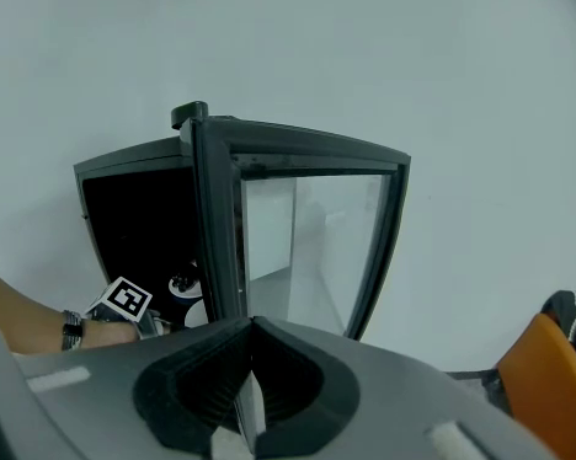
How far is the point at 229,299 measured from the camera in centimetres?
13.4

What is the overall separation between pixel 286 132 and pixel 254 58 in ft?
1.77

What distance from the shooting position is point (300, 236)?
23.2 cm

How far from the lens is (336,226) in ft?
0.95

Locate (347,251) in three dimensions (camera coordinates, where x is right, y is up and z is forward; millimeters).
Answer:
(111, -39, 343)

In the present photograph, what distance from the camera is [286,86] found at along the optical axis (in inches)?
17.73

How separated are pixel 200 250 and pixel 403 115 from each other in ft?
1.85

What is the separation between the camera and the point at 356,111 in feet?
1.45

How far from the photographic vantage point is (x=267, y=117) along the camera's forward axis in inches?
19.39

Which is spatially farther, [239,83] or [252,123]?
[239,83]

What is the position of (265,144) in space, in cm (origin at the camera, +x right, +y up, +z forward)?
(-1.4, 5.8, 11.8)

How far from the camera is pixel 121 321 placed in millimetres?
188

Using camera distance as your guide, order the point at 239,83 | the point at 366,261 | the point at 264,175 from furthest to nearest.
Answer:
the point at 239,83 > the point at 366,261 > the point at 264,175

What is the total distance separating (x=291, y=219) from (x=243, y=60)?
56.5 centimetres

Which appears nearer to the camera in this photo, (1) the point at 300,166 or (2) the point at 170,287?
(1) the point at 300,166

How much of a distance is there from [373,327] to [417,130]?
669 millimetres

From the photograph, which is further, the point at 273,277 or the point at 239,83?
the point at 239,83

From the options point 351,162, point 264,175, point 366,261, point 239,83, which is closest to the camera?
point 264,175

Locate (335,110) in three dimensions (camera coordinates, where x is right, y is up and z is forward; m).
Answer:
(0.135, 0.318, 0.451)

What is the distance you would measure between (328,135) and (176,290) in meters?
0.52

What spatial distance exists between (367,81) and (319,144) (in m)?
0.44

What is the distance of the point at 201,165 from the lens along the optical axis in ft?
0.33

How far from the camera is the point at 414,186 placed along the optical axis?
47.2 cm
